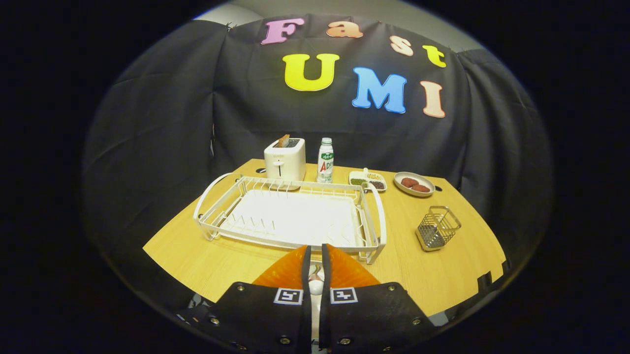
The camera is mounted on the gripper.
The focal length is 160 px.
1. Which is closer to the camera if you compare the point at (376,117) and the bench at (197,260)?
The bench at (197,260), I think.
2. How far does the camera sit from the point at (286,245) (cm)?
The camera is 27.7 centimetres from the point at (286,245).
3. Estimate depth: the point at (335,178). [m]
Depth: 0.672 metres.
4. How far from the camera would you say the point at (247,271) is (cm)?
It's about 25.6 centimetres away.
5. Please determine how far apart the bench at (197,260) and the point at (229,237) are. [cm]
Roughly 11.6 centimetres in a straight line.
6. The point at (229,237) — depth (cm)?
Looks like 33.4 centimetres.
